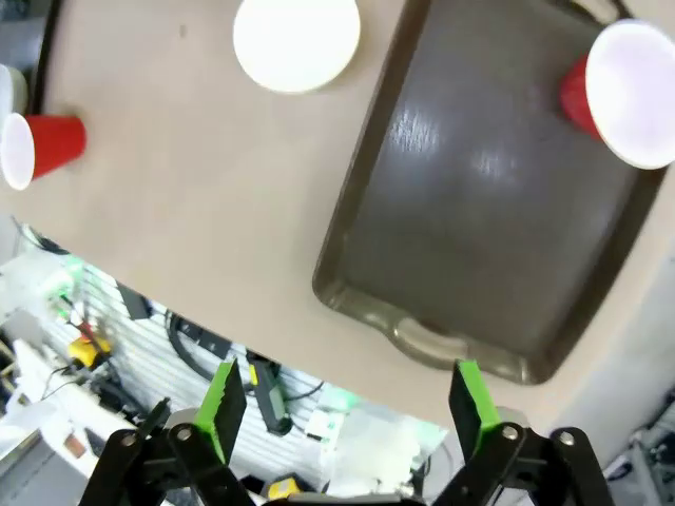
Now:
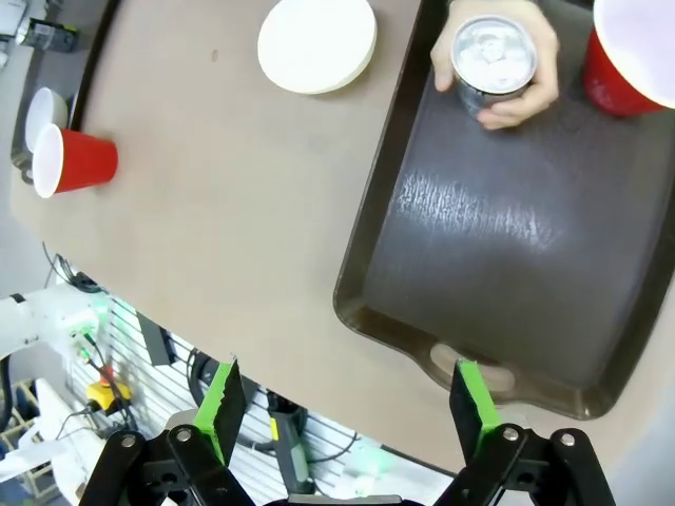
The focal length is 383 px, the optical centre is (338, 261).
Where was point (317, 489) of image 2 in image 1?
[293, 424]
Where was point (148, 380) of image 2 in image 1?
[126, 332]
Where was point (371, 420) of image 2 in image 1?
[345, 375]
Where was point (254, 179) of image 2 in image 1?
[230, 163]
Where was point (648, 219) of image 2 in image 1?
[600, 224]
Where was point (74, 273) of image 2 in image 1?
[45, 237]
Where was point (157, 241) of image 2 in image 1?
[134, 218]
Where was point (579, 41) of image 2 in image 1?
[562, 52]
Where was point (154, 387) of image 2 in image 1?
[133, 339]
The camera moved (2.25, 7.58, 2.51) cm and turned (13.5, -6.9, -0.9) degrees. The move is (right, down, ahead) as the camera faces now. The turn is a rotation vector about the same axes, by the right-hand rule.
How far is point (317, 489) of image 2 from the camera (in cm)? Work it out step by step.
Match in image 1: (293, 424)
Lens distortion: too large to triangulate
Estimated depth ≈ 58.6 cm
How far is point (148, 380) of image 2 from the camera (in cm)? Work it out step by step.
Match in image 1: (126, 332)
Lens distortion: too large to triangulate
Estimated depth ≈ 72.2 cm
